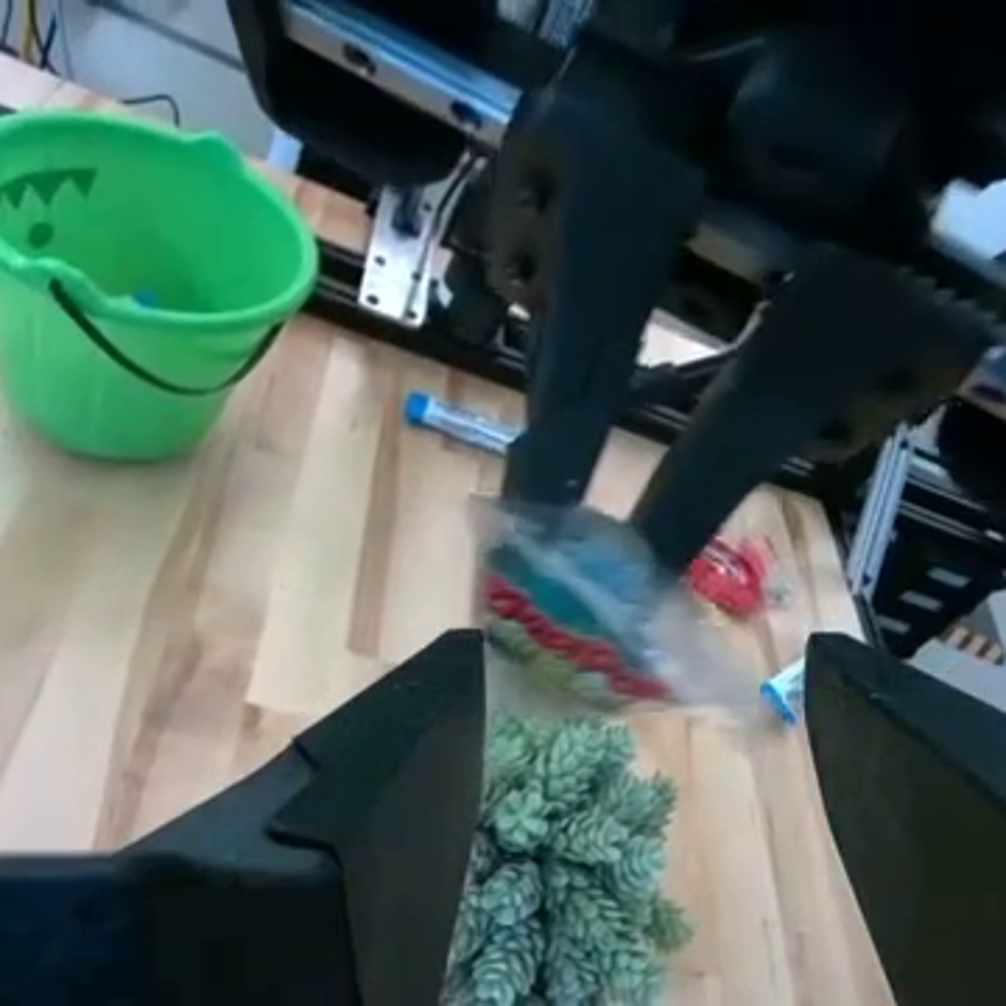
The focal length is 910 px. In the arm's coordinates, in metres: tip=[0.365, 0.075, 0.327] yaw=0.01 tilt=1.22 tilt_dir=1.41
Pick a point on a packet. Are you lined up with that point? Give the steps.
Packet: pixel (574, 602)
Going straight down, the gripper lands: below the picture
Gap right in the picture ≈ -0.006 m
Gap up in the picture ≈ 0.017 m
Picture right, in the arm's axes = (cos(yaw), sin(yaw)) = (cos(0.01), sin(0.01)) = (1.000, 0.010)
Picture up, in the arm's axes = (-sin(yaw), cos(yaw)) = (-0.010, 1.000)
Move = gap right · picture right + gap up · picture up = -0.006 · (1.000, 0.010) + 0.017 · (-0.010, 1.000) = (-0.006, 0.017) m
New position = tip + move = (0.365, 0.075) + (-0.006, 0.017) = (0.359, 0.092) m
Length of the move = √((-0.006)² + 0.017²) = 0.018 m
Lined up (within 0.02 m)? 0.018 < 0.02, so yes
